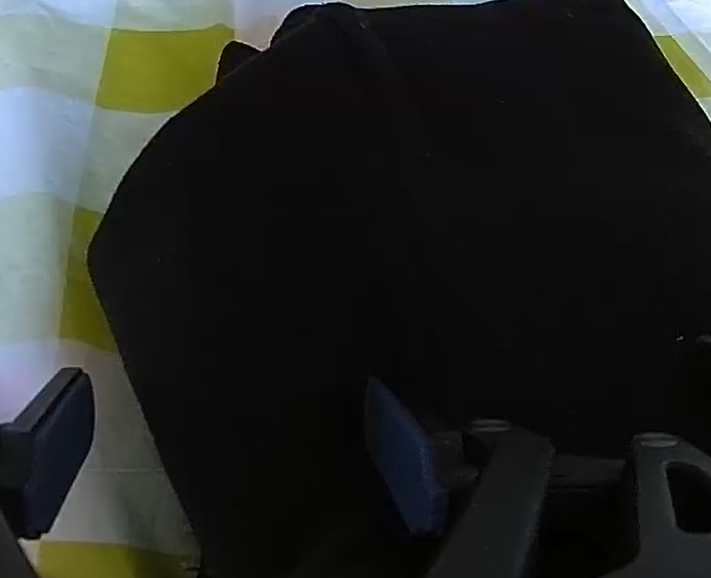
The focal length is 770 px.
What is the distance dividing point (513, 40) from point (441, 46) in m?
0.029

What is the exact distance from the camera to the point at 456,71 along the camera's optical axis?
214 mm

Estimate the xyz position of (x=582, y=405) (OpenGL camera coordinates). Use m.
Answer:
(0.049, -0.025, -0.159)

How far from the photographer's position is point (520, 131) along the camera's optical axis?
20.6cm

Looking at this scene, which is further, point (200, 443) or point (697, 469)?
point (200, 443)

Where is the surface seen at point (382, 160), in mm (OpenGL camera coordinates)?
(7, 30, -182)

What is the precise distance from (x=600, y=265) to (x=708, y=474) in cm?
9.7

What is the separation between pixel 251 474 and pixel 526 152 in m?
0.112

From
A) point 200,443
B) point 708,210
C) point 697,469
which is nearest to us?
point 697,469

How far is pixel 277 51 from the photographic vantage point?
19.8 cm

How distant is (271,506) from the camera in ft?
0.469

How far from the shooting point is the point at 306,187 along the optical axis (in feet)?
0.569

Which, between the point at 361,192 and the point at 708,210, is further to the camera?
the point at 708,210

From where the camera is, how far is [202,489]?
0.480 ft

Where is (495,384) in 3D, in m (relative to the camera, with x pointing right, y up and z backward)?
(0.030, -0.020, -0.158)

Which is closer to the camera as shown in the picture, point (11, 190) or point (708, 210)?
point (708, 210)

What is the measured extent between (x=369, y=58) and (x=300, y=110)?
3.0cm

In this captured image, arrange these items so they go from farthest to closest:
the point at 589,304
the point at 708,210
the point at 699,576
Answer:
1. the point at 708,210
2. the point at 589,304
3. the point at 699,576

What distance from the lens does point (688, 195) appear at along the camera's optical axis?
202mm

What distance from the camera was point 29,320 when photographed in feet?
0.666

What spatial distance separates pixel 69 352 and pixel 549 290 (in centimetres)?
12.6

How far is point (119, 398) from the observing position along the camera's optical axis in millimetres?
192

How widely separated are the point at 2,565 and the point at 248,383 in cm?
8.8
